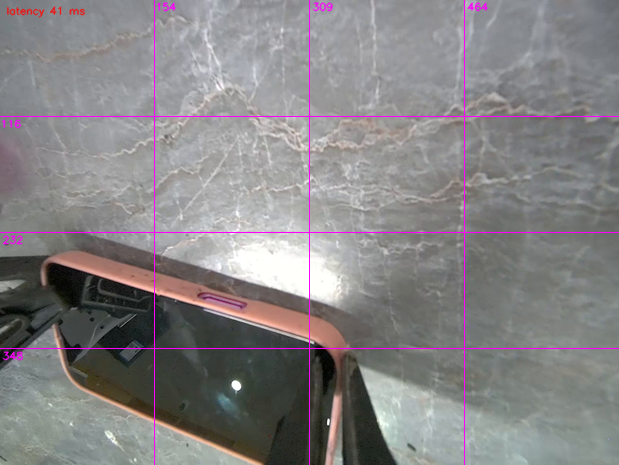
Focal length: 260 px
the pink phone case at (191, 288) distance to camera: 119 millimetres
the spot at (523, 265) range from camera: 73 millimetres
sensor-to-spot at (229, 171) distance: 99 millimetres
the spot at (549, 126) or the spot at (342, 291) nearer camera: the spot at (549, 126)
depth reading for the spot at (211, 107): 94 millimetres
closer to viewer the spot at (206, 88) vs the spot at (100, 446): the spot at (206, 88)
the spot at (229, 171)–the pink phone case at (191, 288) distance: 52 millimetres
